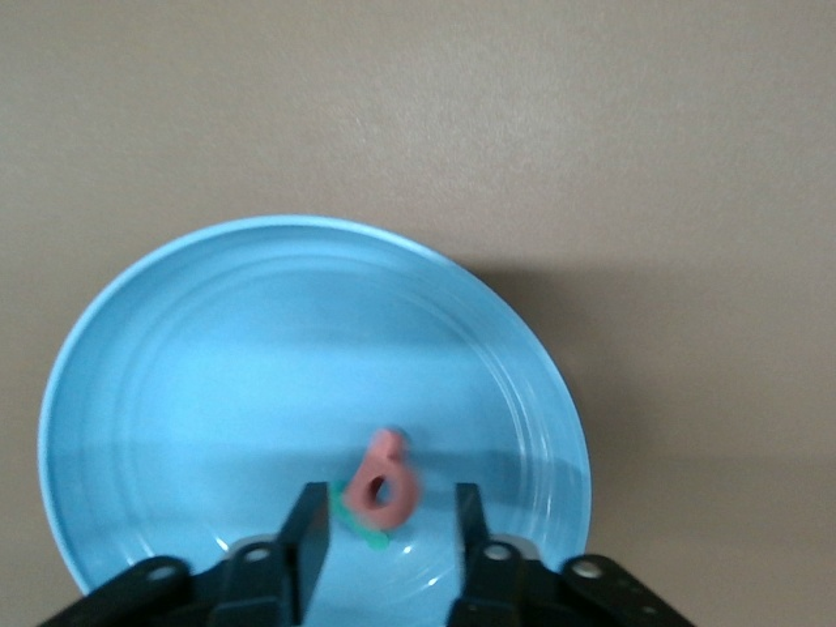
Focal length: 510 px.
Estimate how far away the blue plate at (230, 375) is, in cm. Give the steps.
True size ≈ 18.6 cm
Edges: (43, 404), (582, 438)
Size in the image = sqrt((582 - 43)^2 + (438 - 404)^2) = 540 px
Distance = focal length * true size / size in the image = 510 * 18.6 / 540 = 17.6 cm
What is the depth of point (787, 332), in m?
0.179
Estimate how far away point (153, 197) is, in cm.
18.6
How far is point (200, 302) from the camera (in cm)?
18.2
